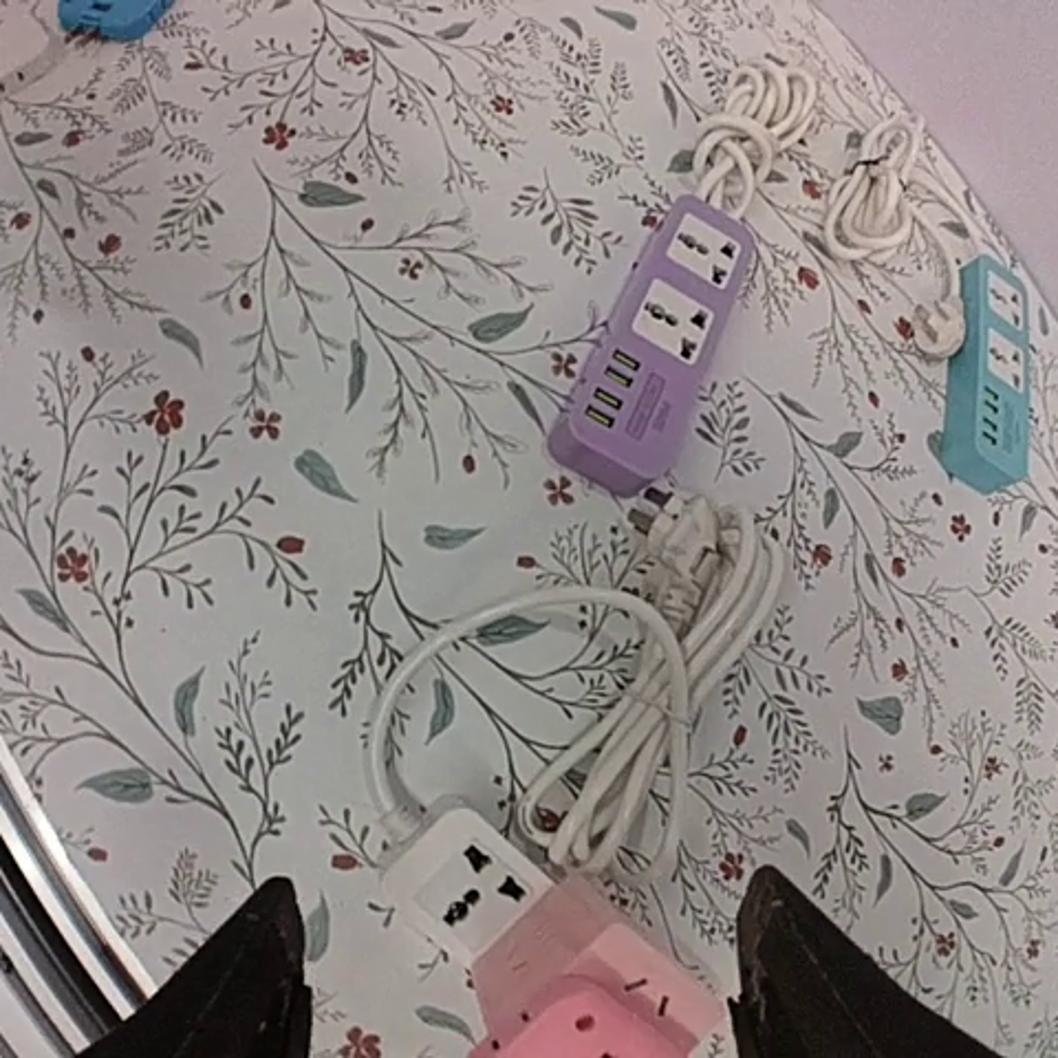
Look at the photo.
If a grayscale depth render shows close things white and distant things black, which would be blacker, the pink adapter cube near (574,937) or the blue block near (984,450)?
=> the blue block
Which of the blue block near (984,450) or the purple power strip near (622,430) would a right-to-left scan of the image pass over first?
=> the blue block
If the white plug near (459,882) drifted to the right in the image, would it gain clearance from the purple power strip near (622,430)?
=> no
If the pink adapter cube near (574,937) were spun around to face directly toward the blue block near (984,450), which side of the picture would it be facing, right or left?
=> right
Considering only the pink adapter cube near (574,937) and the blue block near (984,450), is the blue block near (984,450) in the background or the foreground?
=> the background
